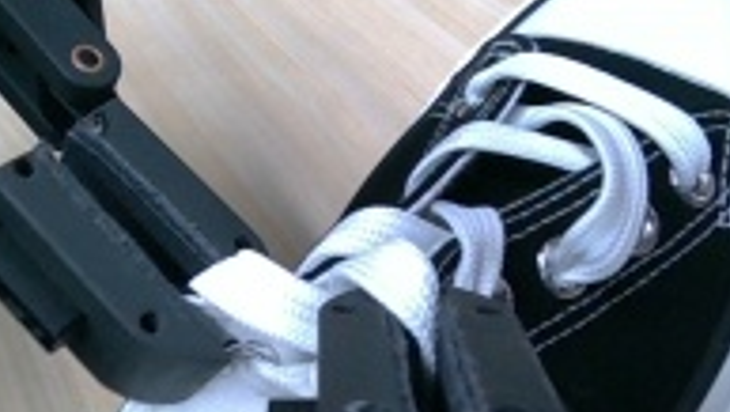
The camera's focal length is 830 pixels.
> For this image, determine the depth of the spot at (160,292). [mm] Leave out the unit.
96
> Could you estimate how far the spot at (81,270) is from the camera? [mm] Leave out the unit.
104
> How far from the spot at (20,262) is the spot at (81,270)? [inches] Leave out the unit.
0.8
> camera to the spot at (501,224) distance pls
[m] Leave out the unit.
0.124
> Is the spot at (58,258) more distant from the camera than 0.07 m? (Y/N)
Y
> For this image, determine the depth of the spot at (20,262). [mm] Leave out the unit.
119
